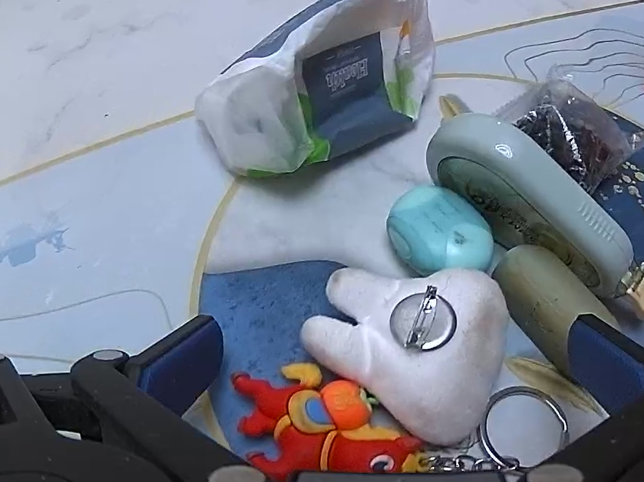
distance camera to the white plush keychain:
14.5 centimetres
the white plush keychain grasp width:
5.7 centimetres
